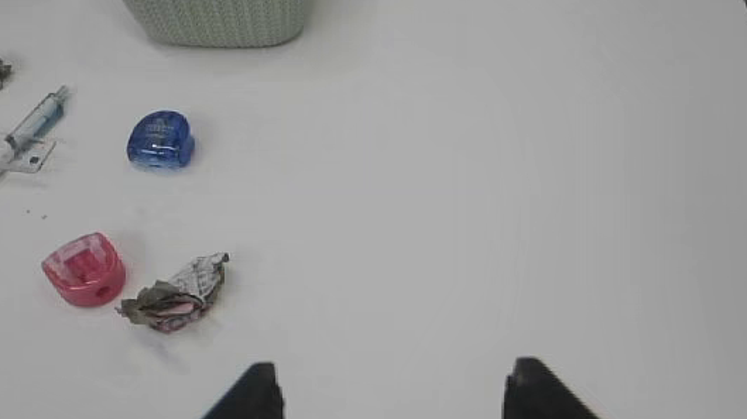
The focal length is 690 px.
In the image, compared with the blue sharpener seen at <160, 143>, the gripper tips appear lower.
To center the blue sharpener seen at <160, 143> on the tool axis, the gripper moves 0.140 meters to the left and 0.056 meters down.
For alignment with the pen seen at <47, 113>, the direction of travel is left.
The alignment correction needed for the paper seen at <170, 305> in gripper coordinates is 0.112 meters to the left and 0.112 meters down.
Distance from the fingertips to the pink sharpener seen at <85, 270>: 0.314 meters.
